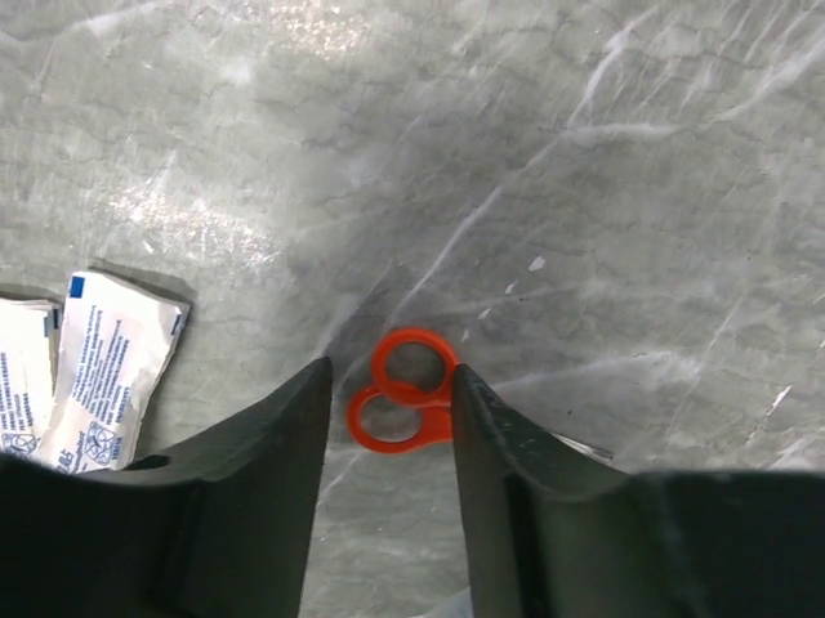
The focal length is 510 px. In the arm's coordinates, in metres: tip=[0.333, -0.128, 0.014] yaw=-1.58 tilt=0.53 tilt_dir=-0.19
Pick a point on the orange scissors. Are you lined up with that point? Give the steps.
Orange scissors: at (431, 402)
Going straight down, the gripper lands at: (390, 367)
Error right in the image ≈ 0.013 m
Error up in the image ≈ -0.012 m
Image right, in the arm's axes = (cos(yaw), sin(yaw)) = (cos(-1.58), sin(-1.58)) = (-0.009, -1.000)
Image up, in the arm's axes = (-sin(yaw), cos(yaw)) = (1.000, -0.009)
Move = error right × image right + error up × image up = 0.013 × (-0.009, -1.000) + (-0.012) × (1.000, -0.009) = (-0.012, -0.013) m
Goal = tip + move = (0.333, -0.128) + (-0.012, -0.013) = (0.321, -0.141) m
Distance to move = √((-0.012)² + (-0.013)²) = 0.018 m
Lined up (within 0.02 m)? 0.018 < 0.02, so yes
